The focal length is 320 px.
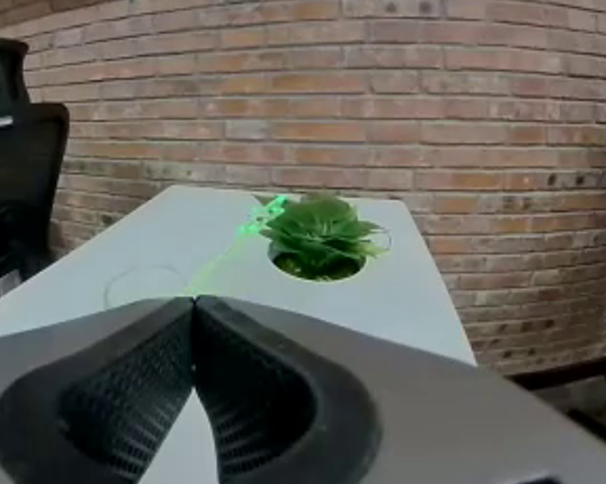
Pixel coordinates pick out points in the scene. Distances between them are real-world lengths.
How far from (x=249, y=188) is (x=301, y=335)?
790mm

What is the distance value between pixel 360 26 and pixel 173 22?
48.1 centimetres

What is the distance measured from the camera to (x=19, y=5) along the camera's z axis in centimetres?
55.4

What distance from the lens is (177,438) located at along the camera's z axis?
27.0 cm

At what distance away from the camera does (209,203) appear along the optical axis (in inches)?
29.53

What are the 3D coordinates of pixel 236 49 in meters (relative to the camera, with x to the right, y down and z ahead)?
(-0.143, -0.470, 0.678)

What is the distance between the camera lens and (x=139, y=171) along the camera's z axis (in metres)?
0.829

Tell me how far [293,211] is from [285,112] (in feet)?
1.547

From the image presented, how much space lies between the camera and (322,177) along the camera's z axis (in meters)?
0.833

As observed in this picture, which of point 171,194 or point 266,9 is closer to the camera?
point 266,9

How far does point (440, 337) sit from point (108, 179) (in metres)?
0.920

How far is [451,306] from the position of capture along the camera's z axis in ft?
1.515

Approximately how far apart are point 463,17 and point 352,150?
42.9cm

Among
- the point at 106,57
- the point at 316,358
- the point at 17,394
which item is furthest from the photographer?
the point at 106,57

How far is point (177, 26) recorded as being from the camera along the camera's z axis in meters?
0.641

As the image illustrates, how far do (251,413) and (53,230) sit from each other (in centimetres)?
122.9

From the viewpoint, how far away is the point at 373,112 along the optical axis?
29.79 inches

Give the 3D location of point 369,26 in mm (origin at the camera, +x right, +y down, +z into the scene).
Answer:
(188, -487, 661)

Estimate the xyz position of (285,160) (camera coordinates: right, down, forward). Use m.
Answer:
(-0.041, -0.205, 0.811)

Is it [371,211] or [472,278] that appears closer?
[371,211]

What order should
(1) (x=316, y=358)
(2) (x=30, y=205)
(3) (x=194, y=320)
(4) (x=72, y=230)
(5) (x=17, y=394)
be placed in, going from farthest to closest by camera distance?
1. (4) (x=72, y=230)
2. (2) (x=30, y=205)
3. (3) (x=194, y=320)
4. (1) (x=316, y=358)
5. (5) (x=17, y=394)

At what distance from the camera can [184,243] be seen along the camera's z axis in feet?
1.880
